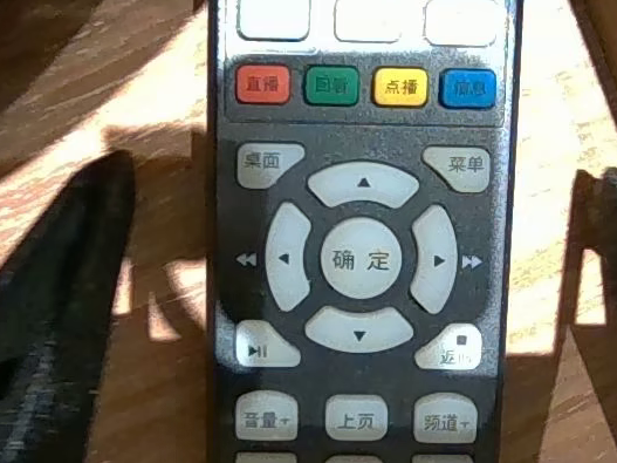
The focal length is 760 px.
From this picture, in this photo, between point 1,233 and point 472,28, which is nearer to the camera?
point 472,28

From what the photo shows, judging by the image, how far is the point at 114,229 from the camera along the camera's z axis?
0.083 m

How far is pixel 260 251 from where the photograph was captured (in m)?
0.087

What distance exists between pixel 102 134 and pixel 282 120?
2.39 inches

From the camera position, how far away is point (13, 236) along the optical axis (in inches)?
5.45

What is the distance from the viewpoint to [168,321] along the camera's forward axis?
0.460ft

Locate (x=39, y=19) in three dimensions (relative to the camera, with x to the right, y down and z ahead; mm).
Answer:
(-47, -37, 133)

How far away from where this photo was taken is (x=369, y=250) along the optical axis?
8.8cm

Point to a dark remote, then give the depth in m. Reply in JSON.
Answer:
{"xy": [365, 244], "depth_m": 0.087}

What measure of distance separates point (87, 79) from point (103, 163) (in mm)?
52

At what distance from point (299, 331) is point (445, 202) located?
0.074 ft

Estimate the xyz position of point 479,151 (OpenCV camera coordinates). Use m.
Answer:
(0.020, -0.009, 0.087)

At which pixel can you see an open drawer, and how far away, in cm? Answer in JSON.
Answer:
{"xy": [143, 431], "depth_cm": 14.4}

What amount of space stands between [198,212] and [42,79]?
3.6 centimetres

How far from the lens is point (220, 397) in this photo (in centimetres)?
9.1

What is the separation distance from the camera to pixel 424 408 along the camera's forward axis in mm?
92

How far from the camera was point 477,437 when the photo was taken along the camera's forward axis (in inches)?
3.64

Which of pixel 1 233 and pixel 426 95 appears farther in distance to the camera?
pixel 1 233
